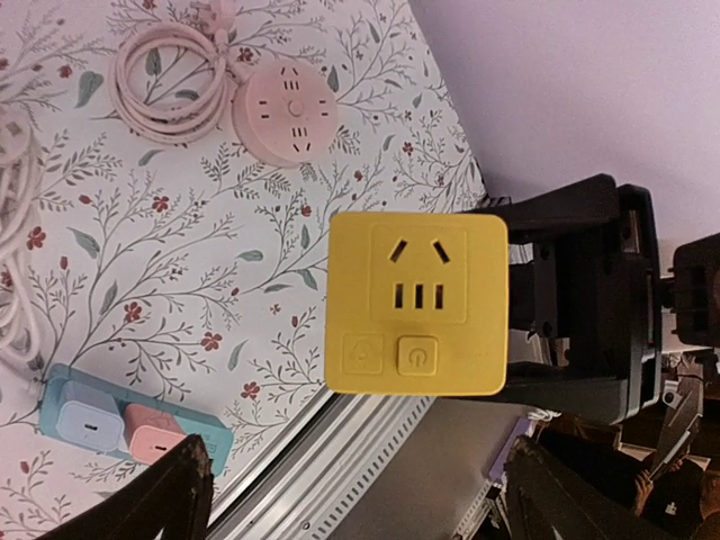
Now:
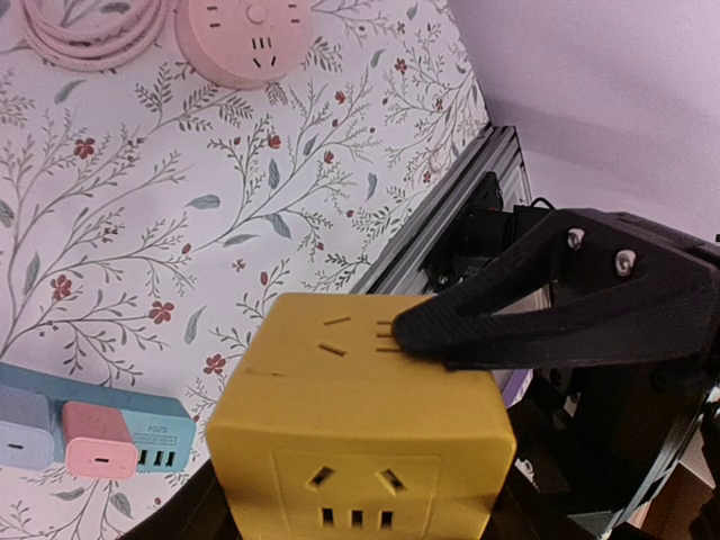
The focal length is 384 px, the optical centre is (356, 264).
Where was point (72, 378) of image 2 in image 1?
[131, 389]
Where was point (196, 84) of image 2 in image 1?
[247, 162]
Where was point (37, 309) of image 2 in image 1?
[110, 328]
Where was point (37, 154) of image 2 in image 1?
[122, 204]
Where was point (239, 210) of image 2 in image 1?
[277, 264]
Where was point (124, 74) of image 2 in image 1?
[193, 149]
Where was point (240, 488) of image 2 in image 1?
on the gripper
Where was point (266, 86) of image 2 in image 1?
[300, 165]
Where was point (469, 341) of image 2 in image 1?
moved
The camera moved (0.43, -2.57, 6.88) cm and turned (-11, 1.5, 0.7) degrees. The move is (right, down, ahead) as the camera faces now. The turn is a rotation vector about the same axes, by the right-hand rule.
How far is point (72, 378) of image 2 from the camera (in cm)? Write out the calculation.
Same point in image 1: (131, 389)
Lens distortion: too large to triangulate
Estimated depth ≈ 20.2 cm
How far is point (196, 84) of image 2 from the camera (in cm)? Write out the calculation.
Same point in image 1: (247, 162)
Lens distortion: too large to triangulate
Estimated depth ≈ 23.2 cm
